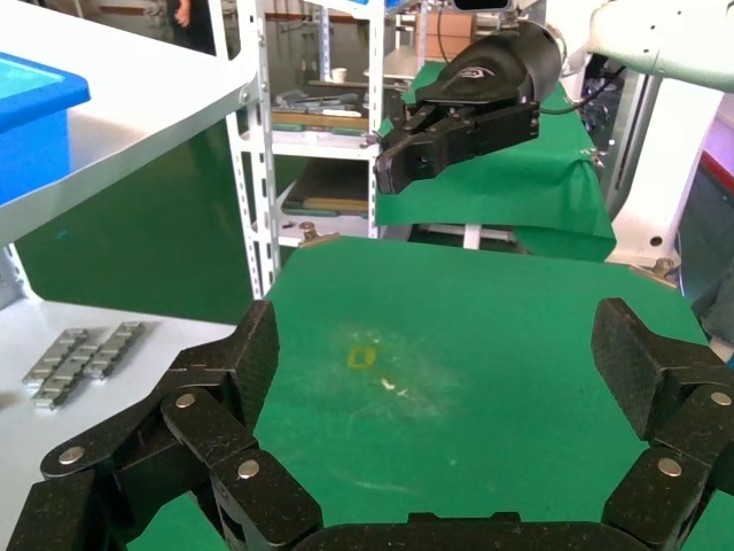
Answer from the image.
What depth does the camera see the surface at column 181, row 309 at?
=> Looks like 203.1 centimeters.
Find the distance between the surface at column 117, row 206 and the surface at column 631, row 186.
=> The distance is about 249.6 centimeters.
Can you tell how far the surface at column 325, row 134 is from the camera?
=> The camera is 172.8 centimeters from the surface at column 325, row 134.
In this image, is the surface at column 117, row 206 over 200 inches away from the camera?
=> Nope
